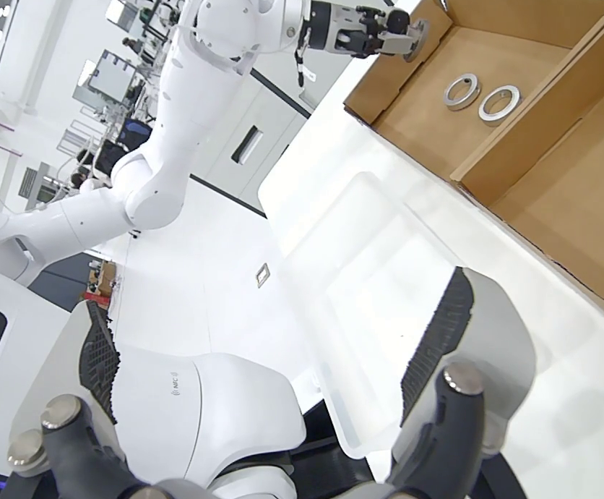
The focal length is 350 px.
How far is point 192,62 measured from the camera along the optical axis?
0.457 meters

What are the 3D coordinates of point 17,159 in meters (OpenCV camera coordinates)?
(-4.819, -1.528, 5.526)

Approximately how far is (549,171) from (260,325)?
1.723 m

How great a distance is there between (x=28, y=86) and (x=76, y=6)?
147.5 cm

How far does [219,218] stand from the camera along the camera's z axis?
3.049 meters

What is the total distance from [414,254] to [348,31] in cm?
30.8

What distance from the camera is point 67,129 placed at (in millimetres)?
5459

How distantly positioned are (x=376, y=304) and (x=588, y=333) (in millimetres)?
245

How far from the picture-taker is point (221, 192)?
4.021ft

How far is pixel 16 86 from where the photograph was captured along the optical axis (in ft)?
17.227

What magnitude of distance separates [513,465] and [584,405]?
0.081 metres

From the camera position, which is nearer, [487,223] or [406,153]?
[487,223]

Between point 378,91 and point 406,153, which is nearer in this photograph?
point 406,153

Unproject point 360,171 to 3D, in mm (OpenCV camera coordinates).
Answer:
(94, -139, 640)

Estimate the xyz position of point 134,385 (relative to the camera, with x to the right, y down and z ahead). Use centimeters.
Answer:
(-22.5, 17.8, 42.5)

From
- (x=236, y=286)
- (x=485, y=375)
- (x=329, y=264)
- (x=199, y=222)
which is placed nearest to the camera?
(x=485, y=375)

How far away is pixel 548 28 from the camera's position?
0.435m

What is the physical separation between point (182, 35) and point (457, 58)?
0.412 m

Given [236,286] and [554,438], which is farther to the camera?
[236,286]

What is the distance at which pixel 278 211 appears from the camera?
2.797ft

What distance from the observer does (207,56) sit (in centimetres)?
46.0

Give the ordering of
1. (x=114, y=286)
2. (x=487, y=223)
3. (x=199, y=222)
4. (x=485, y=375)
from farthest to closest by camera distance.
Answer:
(x=114, y=286), (x=199, y=222), (x=487, y=223), (x=485, y=375)

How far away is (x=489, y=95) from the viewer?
0.491m
